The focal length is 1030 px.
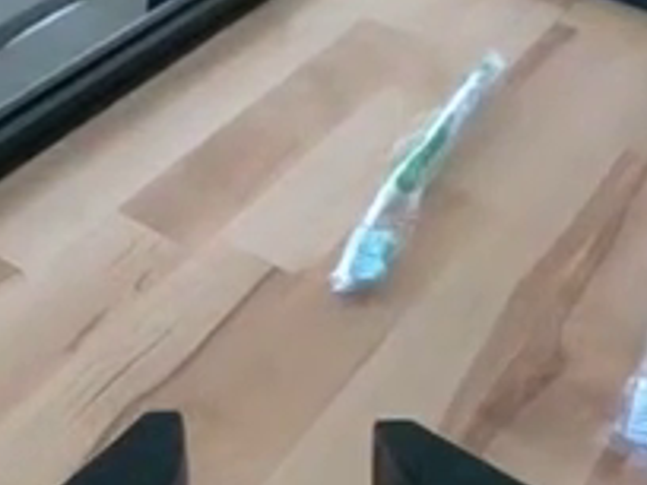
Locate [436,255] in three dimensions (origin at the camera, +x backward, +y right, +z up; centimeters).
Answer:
(-44.8, 4.6, -0.6)

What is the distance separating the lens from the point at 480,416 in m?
0.383

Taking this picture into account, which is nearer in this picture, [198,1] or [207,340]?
[207,340]

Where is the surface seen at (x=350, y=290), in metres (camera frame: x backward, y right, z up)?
(-0.422, 0.010, -0.020)

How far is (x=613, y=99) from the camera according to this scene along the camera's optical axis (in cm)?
55.7

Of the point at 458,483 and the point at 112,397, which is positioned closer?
the point at 458,483

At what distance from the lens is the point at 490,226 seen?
1.533 feet

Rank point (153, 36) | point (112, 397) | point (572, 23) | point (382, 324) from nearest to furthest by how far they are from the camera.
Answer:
point (112, 397) < point (382, 324) < point (153, 36) < point (572, 23)

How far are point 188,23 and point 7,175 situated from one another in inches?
5.67

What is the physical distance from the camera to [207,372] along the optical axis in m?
0.380

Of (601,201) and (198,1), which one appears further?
(198,1)

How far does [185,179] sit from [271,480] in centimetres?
16.8

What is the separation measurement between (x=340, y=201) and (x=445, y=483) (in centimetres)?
38.1

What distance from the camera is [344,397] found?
38.0 centimetres

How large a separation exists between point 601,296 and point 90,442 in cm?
22.0

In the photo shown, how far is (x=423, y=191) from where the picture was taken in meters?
0.479

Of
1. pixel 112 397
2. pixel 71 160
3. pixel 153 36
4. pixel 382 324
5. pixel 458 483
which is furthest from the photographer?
pixel 153 36

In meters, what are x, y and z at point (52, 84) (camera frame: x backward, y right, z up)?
(-0.478, -0.129, 0.075)

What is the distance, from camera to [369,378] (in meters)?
0.390

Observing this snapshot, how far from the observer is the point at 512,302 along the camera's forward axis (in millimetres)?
431

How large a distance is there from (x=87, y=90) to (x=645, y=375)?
0.278 meters

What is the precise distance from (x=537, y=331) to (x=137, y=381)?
0.160m

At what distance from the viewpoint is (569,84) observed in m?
0.566
